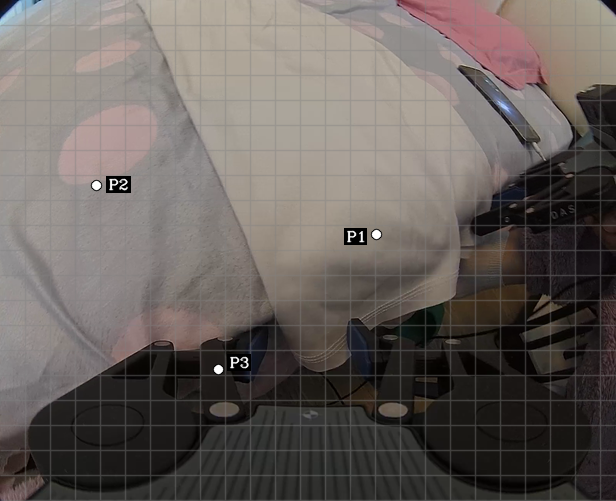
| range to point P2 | 13 centimetres |
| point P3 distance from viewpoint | 8 centimetres |
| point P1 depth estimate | 15 centimetres |
